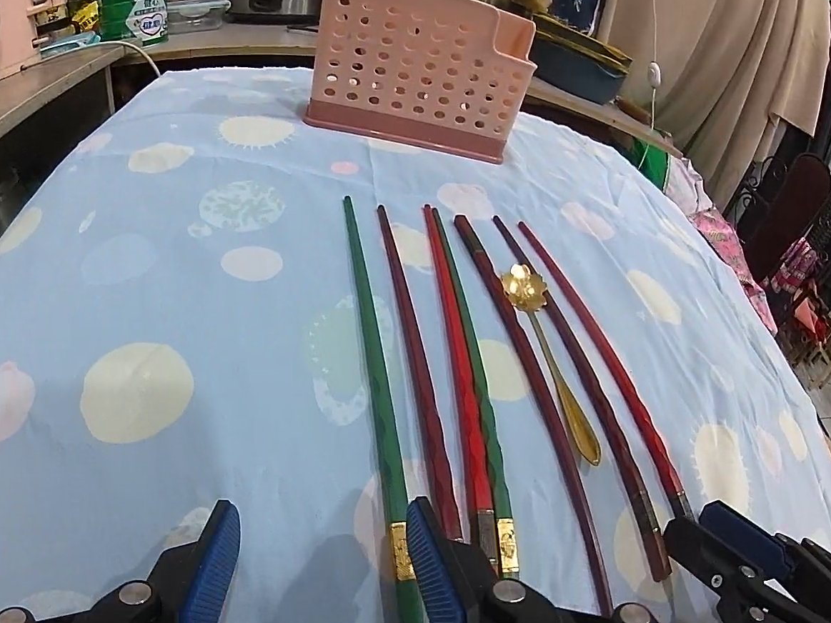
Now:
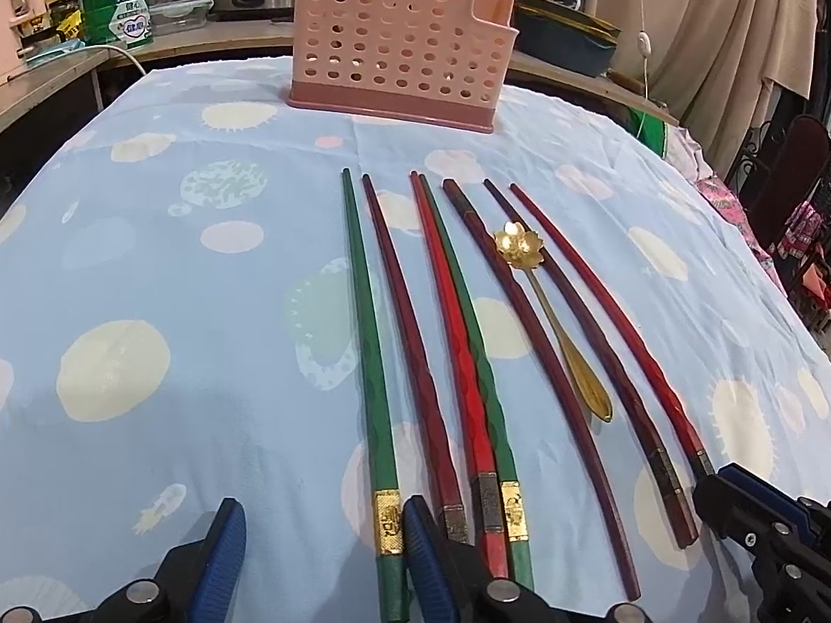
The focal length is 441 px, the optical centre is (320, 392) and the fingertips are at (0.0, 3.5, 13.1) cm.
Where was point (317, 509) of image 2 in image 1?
[332, 537]
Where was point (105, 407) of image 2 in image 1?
[129, 430]
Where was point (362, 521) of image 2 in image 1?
[374, 550]
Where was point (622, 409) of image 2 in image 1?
[610, 452]
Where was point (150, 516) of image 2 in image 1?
[175, 537]
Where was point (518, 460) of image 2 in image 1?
[513, 498]
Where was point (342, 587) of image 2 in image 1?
[353, 609]
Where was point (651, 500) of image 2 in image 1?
[630, 537]
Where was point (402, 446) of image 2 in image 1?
[411, 482]
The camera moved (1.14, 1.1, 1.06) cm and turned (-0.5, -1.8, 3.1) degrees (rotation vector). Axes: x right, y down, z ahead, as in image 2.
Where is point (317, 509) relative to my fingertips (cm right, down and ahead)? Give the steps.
Same point in image 1: (332, 537)
Lens distortion: small
With the camera's turn undone = (332, 537) rotated by (0.5, 1.8, -3.1) degrees = (354, 532)
Disparity in x = 354 - 317 = 37 px
Pixels from centre = 354 - 320 = 34 px
Depth = (focal length * move right - pixels from centre * move ahead) / disparity = (441 * 1.14 - 34 * 1.06) / 37 = (502.74 - 36.04) / 37 = 466.7 / 37 = 12.6 cm
Right of the camera = (x - centre x) * depth / focal length = (317 - 320) * 12.6 / 441 = -0.1 cm
Down from the camera = (y - centre y) * depth / focal length = (509 - 392) * 12.6 / 441 = 3.3 cm
From the fingertips = (right, down, depth) - fingertips = (-0.1, 3.3, 12.6) - (0.0, 3.5, 13.1) = (-0.1, -0.2, -0.5) cm
Would the fingertips close on that exact spot? yes
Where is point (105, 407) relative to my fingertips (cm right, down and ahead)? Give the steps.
Same point in image 1: (129, 430)
Lens distortion: too large to triangulate
Depth by eye ≈ 14.3 cm
Right of the camera ≈ -7.6 cm
Down from the camera ≈ 0.5 cm
From the fingertips = (right, down, depth) - fingertips = (-7.6, 0.5, 14.3) - (0.0, 3.5, 13.1) = (-7.6, -3.0, 1.2) cm
Would the fingertips close on that exact spot? no
